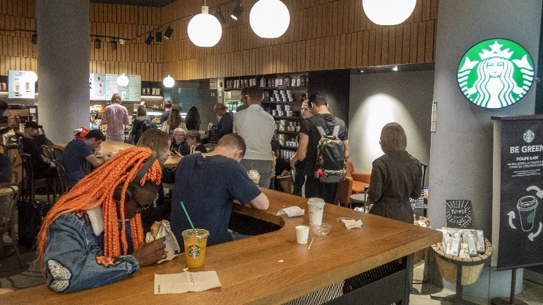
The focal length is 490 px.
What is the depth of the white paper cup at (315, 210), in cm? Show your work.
Edge pixels: (316, 197), (316, 226)
Actual size ≈ 16.4 cm
Size in pixels = 226 − 197 = 29 px
Depth = focal length × actual size ÷ size in pixels = 490 × 16.4 ÷ 29 = 277.1 cm
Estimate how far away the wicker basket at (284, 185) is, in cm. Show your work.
Edge pixels: (289, 174), (289, 193)
Actual size ≈ 28.0 cm
Size in pixels = 193 − 174 = 19 px
Depth = focal length × actual size ÷ size in pixels = 490 × 28.0 ÷ 19 = 722.1 cm
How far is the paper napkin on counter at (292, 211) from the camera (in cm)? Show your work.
Edge pixels: (276, 213), (304, 210)
Actual size ≈ 18.3 cm
Size in pixels = √((304 − 276)² + (213 − 210)²) = 28 px
Depth = focal length × actual size ÷ size in pixels = 490 × 18.3 ÷ 28 = 320.2 cm
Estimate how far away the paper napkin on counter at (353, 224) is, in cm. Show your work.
Edge pixels: (341, 222), (362, 222)
Actual size ≈ 12.1 cm
Size in pixels = 362 − 341 = 21 px
Depth = focal length × actual size ÷ size in pixels = 490 × 12.1 ÷ 21 = 282.3 cm
